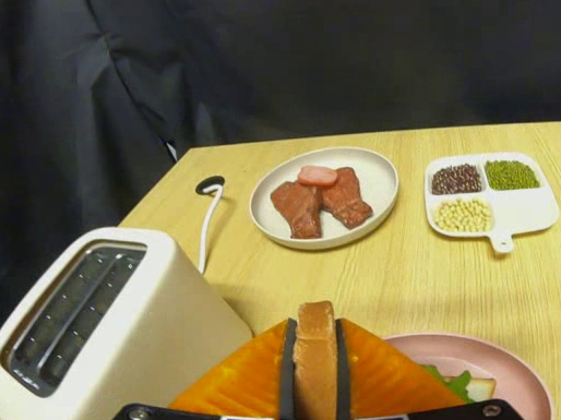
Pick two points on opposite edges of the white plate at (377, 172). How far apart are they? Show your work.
True span ≈ 19.2 cm
Opposite edges: (251, 198), (395, 198)
Apparent span = 395 - 251 = 144 px
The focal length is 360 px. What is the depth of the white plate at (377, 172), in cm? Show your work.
Depth = focal length · true span / apparent span = 360 · 19.2 / 144 = 48.0 cm
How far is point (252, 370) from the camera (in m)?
0.099
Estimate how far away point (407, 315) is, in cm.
29.5
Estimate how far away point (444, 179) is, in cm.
43.7
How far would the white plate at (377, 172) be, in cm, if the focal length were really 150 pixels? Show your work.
Depth = focal length · true span / apparent span = 150 · 19.2 / 144 = 20.0 cm
